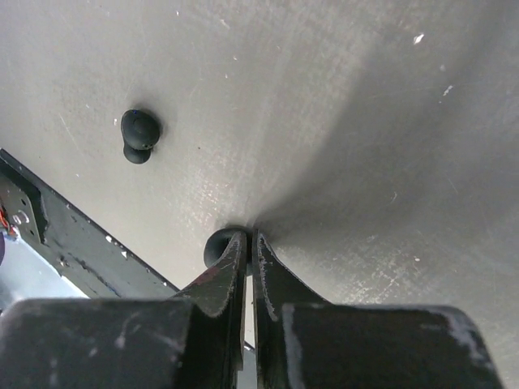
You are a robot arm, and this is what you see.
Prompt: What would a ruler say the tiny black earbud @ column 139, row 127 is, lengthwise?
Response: I make the tiny black earbud @ column 139, row 127 about 1.0 inches.

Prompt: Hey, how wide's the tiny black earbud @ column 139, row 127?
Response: Probably around 0.6 inches.

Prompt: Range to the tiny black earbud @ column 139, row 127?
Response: I'd say 5.5 inches.

